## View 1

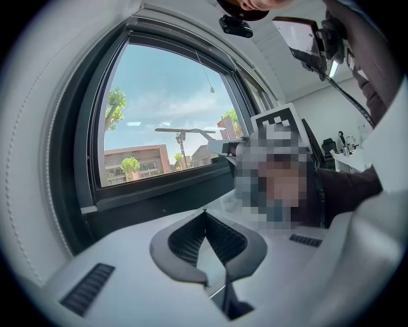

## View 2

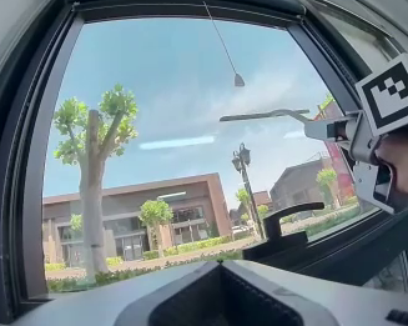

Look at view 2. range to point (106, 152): 14.2 in
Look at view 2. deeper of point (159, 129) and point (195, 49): Point (195, 49)
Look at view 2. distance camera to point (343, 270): 9.0 in
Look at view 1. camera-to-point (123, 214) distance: 5.4 in
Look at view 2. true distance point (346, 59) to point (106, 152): 28.6 in
